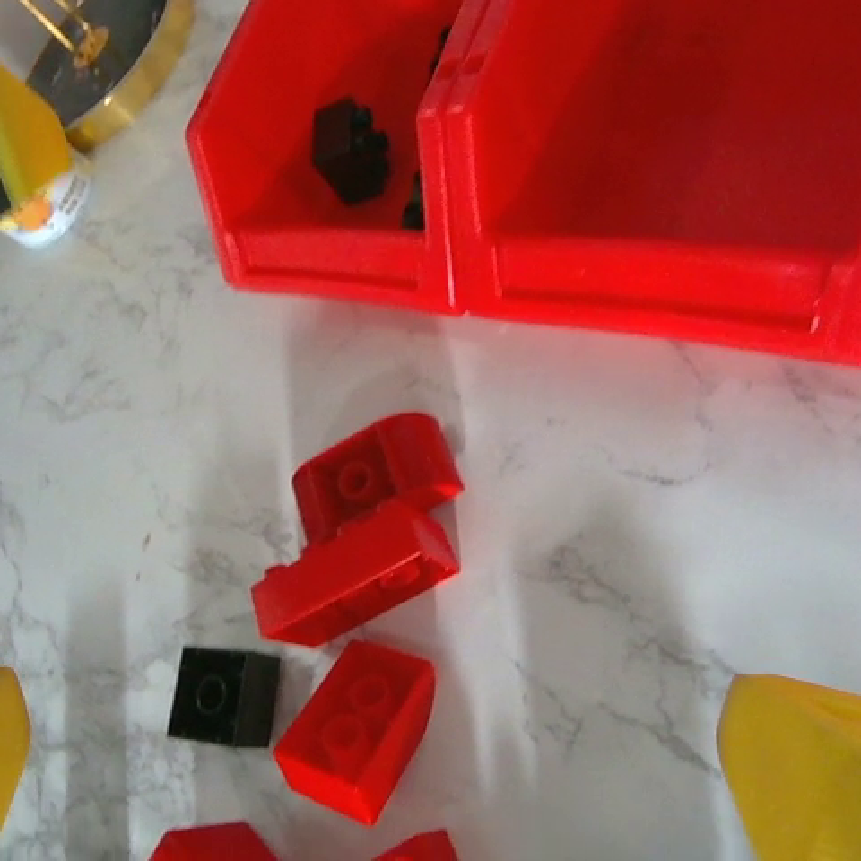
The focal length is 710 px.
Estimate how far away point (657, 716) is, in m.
0.195
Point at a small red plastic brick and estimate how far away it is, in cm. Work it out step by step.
Location: (352, 743)
Endpoints: (317, 800), (399, 651)
Apparent size = sqrt((399 - 317)^2 + (800 - 651)^2) = 170 px
Physical size ≈ 5.1 cm
Depth = focal length * physical size / apparent size = 710 * 5.1 / 170 = 21.3 cm
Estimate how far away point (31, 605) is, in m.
0.345
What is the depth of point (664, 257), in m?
0.195
